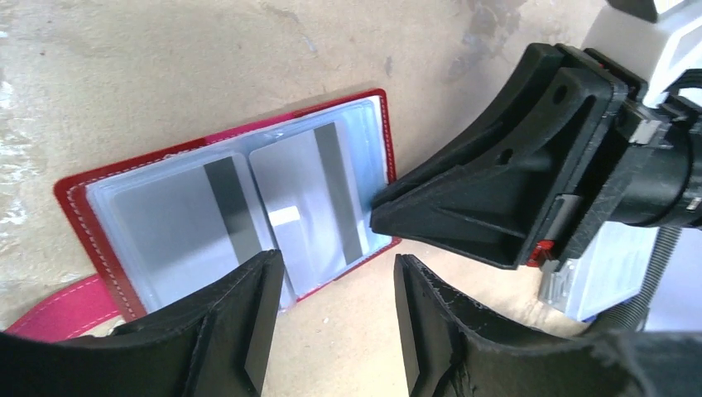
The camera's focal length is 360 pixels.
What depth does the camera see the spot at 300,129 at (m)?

0.18m

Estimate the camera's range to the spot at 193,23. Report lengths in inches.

6in

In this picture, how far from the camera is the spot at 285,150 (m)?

0.18m

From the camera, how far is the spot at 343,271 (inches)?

9in

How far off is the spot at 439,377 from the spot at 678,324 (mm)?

847mm

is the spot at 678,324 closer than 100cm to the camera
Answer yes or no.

Yes

